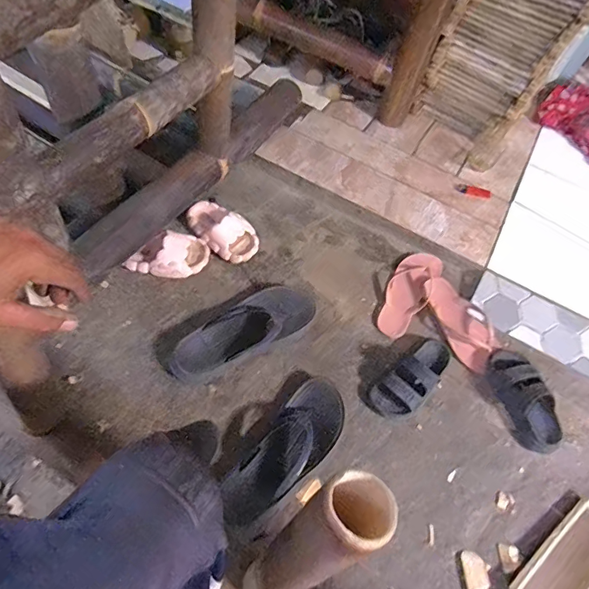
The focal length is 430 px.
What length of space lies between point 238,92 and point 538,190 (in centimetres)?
80.7

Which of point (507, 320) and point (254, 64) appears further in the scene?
point (254, 64)

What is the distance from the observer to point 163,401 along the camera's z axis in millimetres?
750

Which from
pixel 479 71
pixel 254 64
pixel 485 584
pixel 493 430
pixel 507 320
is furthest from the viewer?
pixel 254 64

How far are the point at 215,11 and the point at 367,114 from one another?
59.5 cm

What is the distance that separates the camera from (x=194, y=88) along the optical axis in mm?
680

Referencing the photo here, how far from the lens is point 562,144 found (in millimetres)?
1144

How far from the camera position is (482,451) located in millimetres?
776

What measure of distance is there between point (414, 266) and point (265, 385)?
412mm

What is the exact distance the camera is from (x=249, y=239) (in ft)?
2.98

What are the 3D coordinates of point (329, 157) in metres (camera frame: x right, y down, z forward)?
(0.086, -0.336, 1.042)

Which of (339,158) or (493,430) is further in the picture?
(339,158)

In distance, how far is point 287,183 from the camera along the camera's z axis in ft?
3.30

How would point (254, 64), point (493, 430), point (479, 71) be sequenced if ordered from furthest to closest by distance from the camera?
point (254, 64) → point (479, 71) → point (493, 430)

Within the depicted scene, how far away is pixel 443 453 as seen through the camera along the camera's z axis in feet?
2.52

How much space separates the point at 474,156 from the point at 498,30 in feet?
0.89

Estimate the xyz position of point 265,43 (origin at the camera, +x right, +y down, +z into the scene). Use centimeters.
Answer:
(-8.0, -68.8, 116.5)

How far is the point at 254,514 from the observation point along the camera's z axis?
25.04 inches

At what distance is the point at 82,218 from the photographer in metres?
0.80

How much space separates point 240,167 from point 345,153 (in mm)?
264

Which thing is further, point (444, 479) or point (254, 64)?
point (254, 64)

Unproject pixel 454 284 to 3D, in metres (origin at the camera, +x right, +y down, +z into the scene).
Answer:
(0.347, -0.023, 0.921)

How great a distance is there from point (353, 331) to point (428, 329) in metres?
0.15
